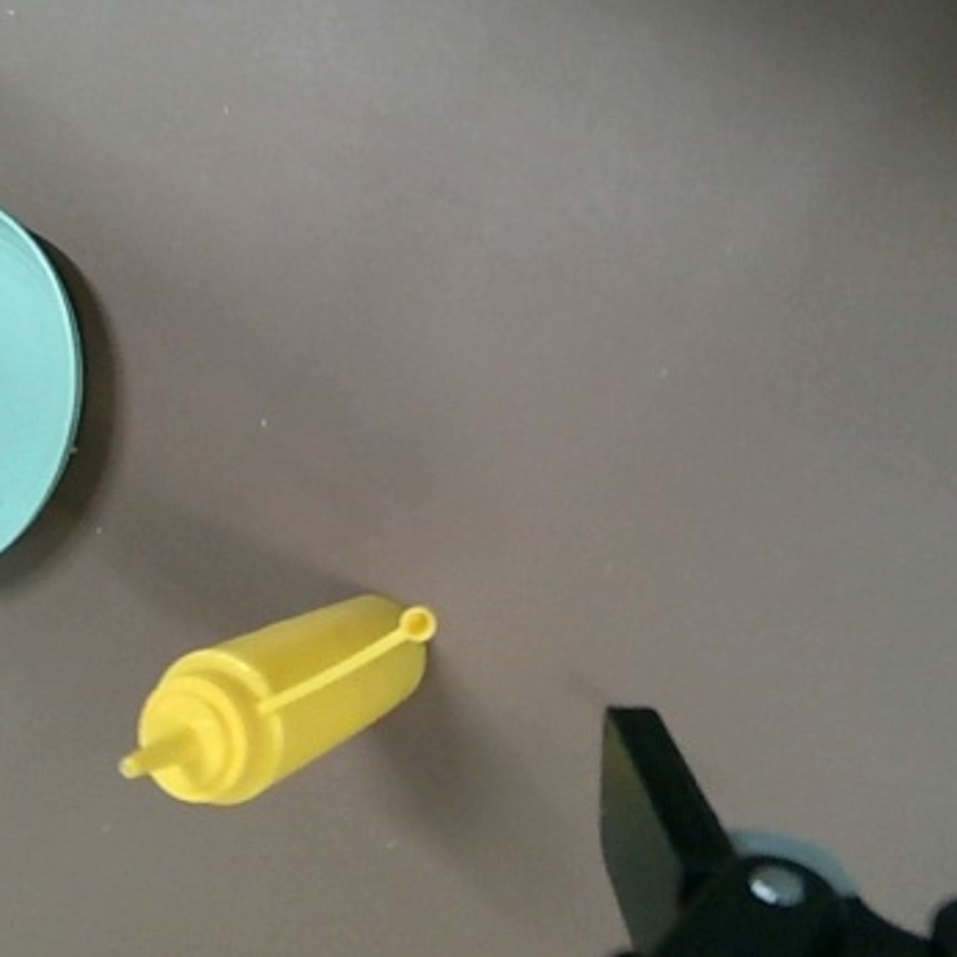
[INFO] side shift to align with the yellow squeeze bottle near (251, 708): 2.5 cm left
[INFO] the yellow squeeze bottle near (251, 708) depth along approach from fingertips: 15.5 cm
